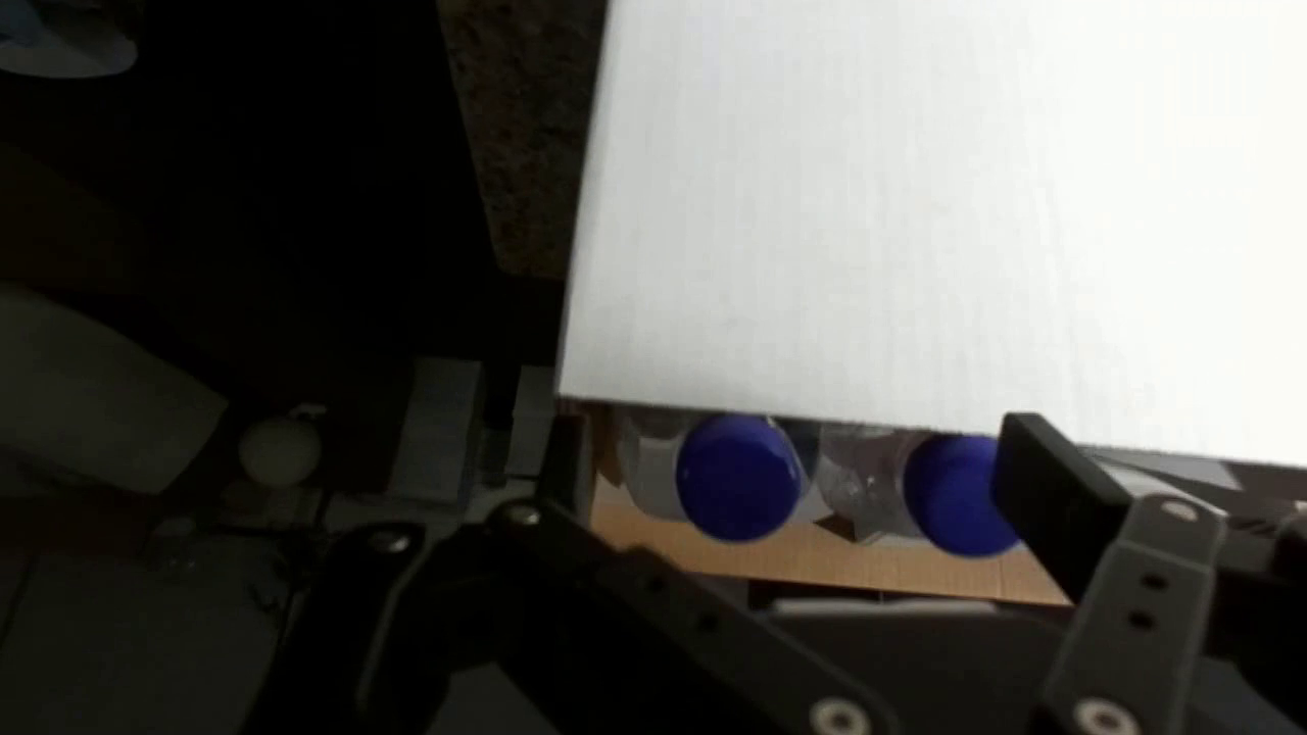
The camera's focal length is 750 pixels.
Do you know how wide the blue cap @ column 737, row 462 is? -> 0.031 metres
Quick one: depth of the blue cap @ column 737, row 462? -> 0.183 metres
